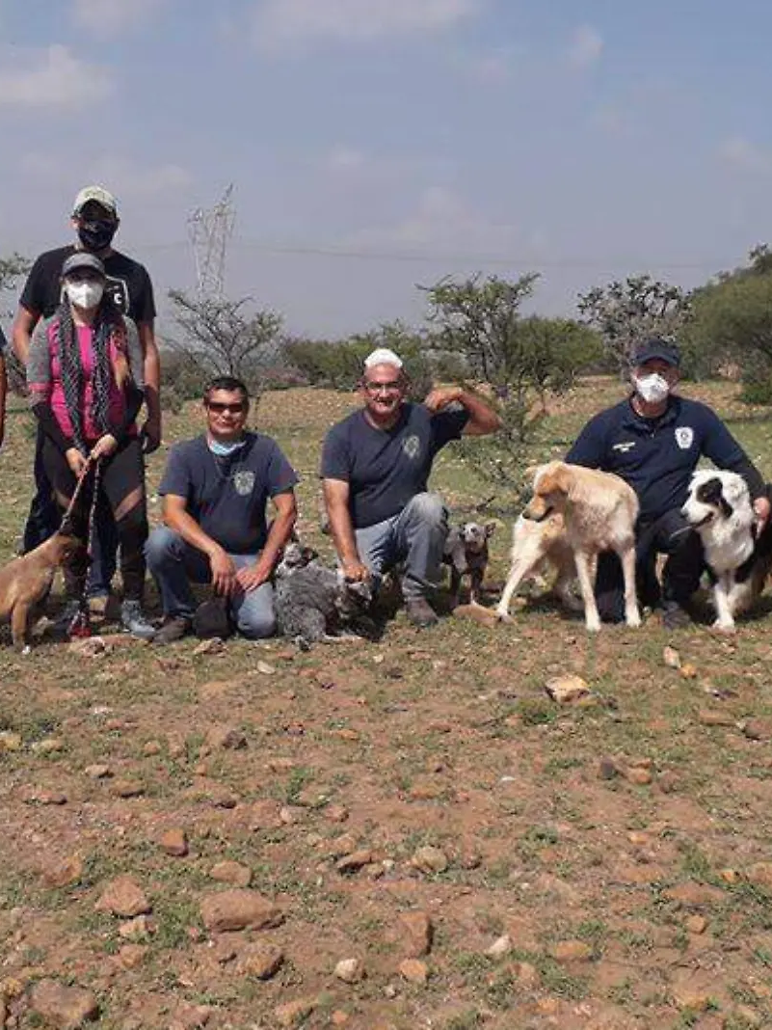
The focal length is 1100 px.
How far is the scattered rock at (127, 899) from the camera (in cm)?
337.9
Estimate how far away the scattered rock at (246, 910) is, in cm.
329.3
